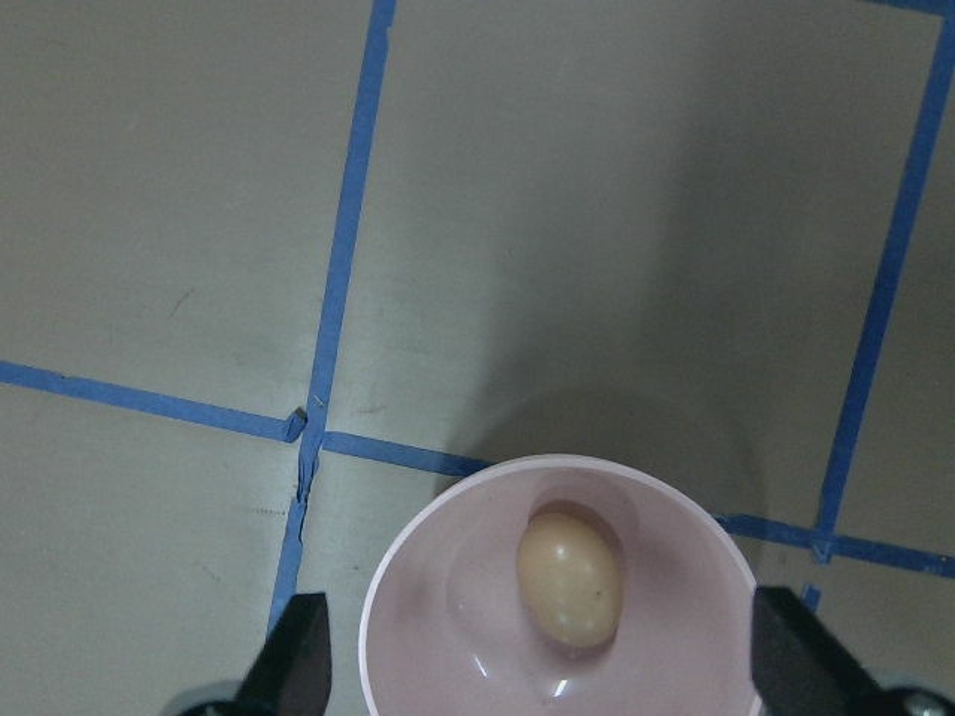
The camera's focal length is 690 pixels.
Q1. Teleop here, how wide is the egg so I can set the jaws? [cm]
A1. 4.3

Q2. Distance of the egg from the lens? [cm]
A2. 28.3

